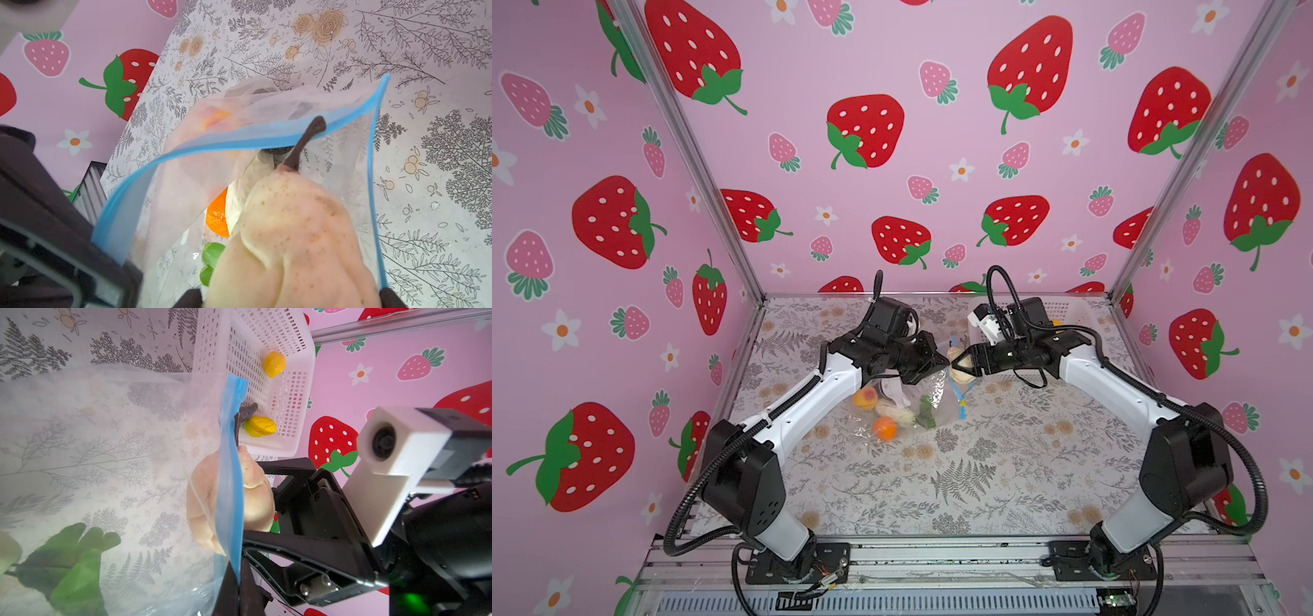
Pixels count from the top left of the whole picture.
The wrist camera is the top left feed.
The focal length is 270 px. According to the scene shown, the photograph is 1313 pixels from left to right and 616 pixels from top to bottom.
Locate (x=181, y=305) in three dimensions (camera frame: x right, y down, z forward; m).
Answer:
(-0.019, 0.043, 0.088)

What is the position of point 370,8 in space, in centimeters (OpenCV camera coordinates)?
(14.6, -15.9, 29.5)

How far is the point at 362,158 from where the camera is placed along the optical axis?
267 mm

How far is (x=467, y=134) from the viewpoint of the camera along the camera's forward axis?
0.680 ft

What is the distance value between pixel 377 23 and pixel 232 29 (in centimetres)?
25.5

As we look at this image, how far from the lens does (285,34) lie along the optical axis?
1.248ft

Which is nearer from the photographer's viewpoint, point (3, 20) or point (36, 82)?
point (3, 20)

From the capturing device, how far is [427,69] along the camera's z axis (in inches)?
9.42

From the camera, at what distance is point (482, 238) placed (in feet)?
0.62

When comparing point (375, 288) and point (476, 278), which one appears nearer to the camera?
point (375, 288)

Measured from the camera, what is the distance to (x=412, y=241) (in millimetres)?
222

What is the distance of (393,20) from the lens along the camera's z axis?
0.27 m

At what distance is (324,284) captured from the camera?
0.07m

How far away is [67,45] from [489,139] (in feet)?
2.29

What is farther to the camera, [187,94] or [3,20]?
[187,94]

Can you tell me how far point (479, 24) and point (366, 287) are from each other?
0.890 ft

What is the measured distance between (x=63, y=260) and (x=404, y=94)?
280mm
